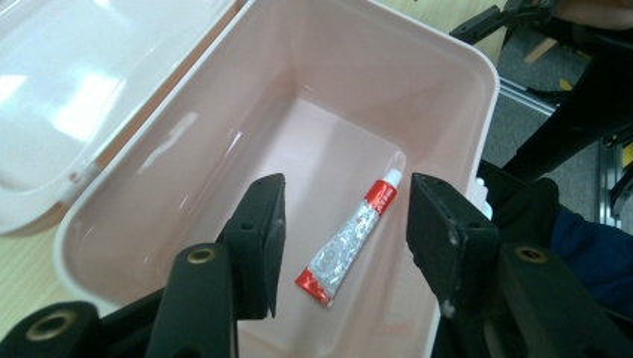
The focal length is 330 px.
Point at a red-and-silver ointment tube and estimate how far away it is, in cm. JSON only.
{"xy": [320, 279], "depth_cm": 25.5}
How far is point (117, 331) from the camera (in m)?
0.062
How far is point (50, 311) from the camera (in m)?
0.056
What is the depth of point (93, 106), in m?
0.278
